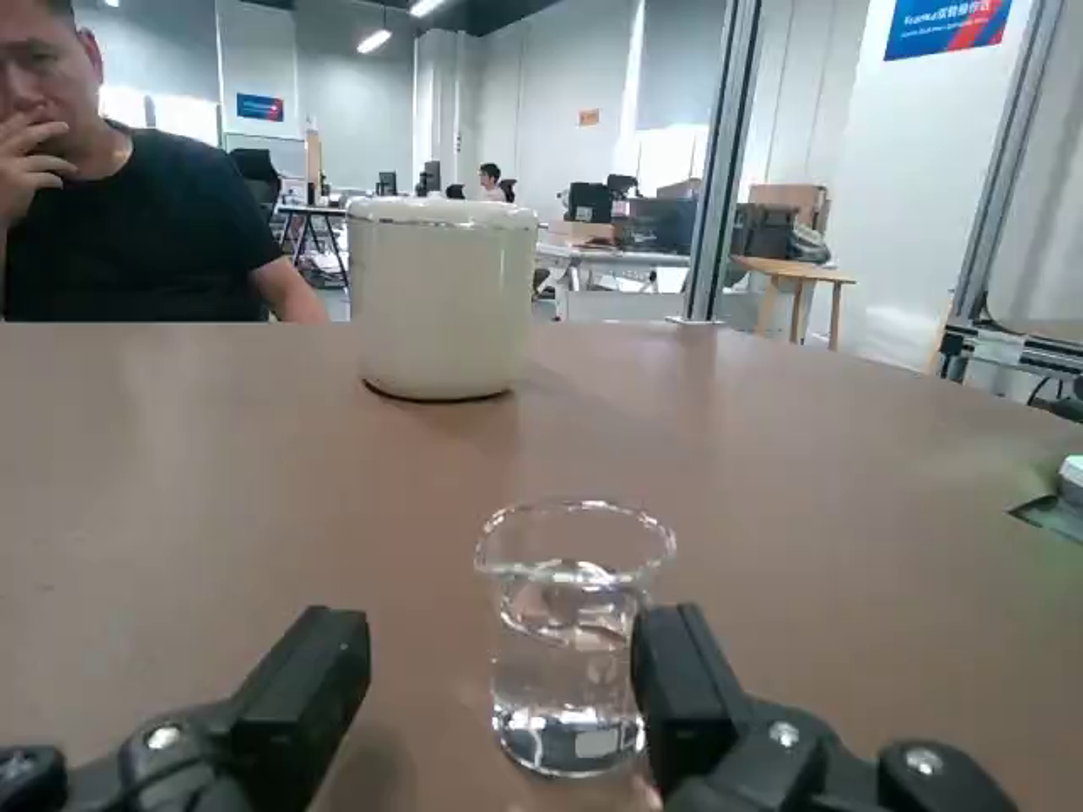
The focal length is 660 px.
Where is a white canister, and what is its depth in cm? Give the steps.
Location: (442, 269)
Endpoints: (443, 200), (443, 400)
Apparent size = 400 − 200 = 200 px
True size ≈ 13.7 cm
Depth = focal length × true size / apparent size = 660 × 13.7 / 200 = 45.2 cm
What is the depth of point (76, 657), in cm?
19.6
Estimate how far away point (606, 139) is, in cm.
560.8
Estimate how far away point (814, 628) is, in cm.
24.1
